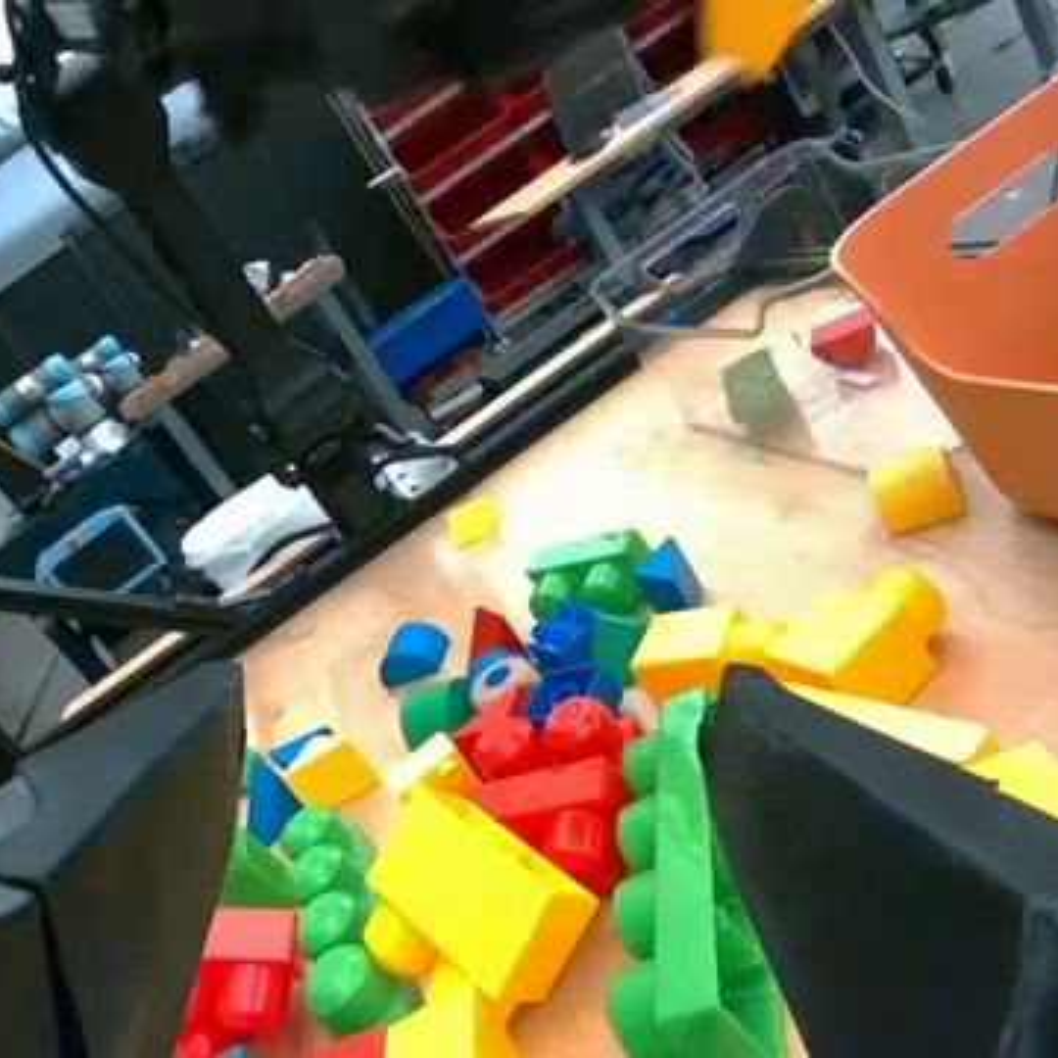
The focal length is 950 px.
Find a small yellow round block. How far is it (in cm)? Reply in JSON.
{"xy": [912, 480], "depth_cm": 38.6}
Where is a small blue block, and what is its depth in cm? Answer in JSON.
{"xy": [665, 574], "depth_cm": 42.5}
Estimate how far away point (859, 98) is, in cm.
339.9
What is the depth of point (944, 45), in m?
3.455
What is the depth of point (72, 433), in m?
3.062
